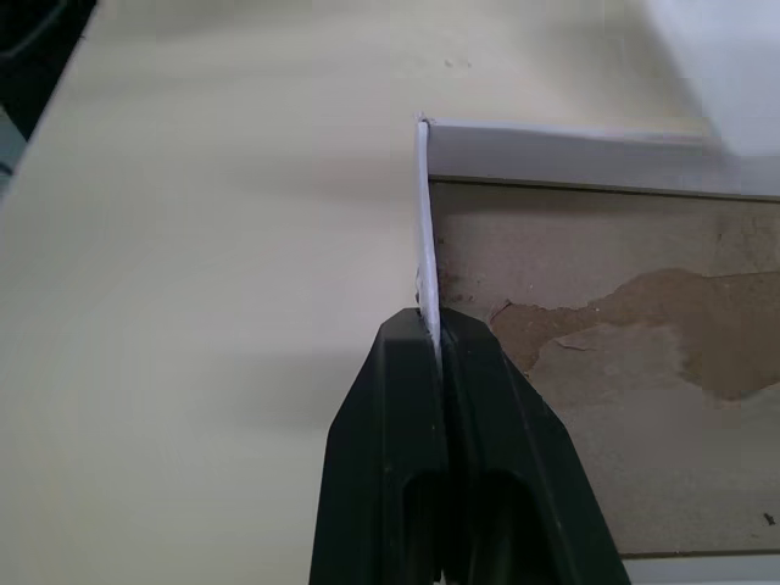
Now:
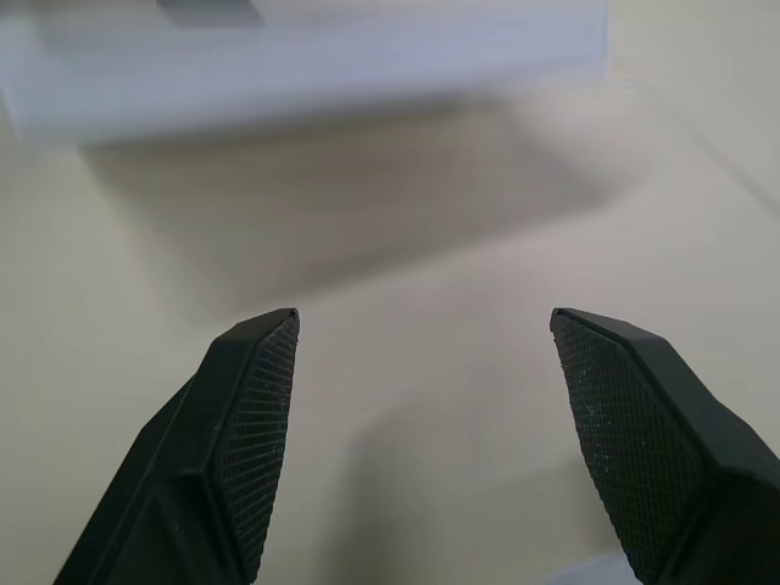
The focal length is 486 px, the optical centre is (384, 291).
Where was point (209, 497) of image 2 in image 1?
on the gripper
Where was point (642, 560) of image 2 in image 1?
on the gripper
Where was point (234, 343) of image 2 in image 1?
on the gripper
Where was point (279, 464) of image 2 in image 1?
on the gripper
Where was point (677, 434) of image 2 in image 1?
on the gripper
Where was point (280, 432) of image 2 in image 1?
on the gripper
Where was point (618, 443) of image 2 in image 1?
on the gripper
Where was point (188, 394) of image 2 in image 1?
on the gripper
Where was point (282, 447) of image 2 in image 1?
on the gripper
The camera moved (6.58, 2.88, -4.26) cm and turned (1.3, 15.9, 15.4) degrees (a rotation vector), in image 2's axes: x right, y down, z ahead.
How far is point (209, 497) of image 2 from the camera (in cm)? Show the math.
Match in image 1: it moves with the camera, so can't triangulate
Estimated depth: about 5.8 cm
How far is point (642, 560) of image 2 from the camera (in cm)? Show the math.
Match in image 1: it moves with the camera, so can't triangulate
Estimated depth: about 6.8 cm
